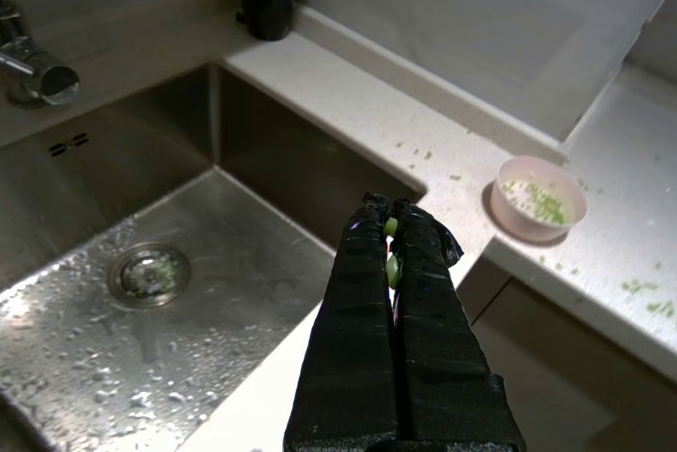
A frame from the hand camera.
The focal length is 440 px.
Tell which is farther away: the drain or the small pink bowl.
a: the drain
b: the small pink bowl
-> a
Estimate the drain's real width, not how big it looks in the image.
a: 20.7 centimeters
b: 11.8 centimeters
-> b
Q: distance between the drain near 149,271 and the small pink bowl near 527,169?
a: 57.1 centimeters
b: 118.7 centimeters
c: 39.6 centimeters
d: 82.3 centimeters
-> a
